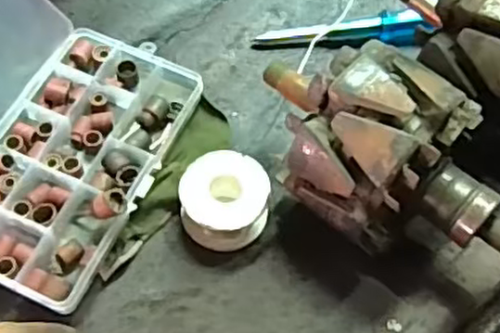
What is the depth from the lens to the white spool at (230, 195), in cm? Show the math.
Edge pixels: (226, 149), (225, 253)
Real span across the view ≈ 6.4 cm
Apparent span = √((226 - 225)² + (253 - 149)²) = 104 px
Focal length ≈ 670 px
Depth = focal length · real span / apparent span = 670 · 6.4 / 104 = 41.2 cm
